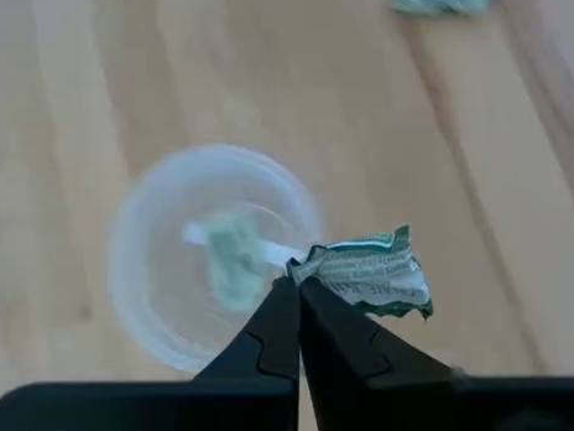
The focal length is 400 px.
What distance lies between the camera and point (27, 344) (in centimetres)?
24.8

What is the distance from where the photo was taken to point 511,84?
22.2 centimetres

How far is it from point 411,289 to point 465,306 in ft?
0.397

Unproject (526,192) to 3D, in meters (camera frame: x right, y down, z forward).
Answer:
(0.122, -0.012, 0.213)

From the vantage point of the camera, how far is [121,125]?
0.258m

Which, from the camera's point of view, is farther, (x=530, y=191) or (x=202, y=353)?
(x=530, y=191)

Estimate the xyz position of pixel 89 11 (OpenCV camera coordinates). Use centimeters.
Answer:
(-14.0, -14.4, 27.4)

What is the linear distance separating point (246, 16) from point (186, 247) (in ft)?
0.491

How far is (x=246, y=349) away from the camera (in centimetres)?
6.6

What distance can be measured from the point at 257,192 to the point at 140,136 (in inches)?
3.61

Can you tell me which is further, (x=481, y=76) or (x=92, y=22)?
(x=92, y=22)

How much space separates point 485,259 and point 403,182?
57mm

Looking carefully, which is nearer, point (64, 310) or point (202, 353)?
point (202, 353)

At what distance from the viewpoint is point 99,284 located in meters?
0.245

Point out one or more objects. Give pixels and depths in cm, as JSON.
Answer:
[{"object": "crumpled green-and-white Truvia packet", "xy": [368, 273], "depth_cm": 10.9}]

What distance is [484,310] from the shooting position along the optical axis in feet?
0.686

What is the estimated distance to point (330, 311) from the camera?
84 mm

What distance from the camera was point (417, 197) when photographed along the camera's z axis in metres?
0.222
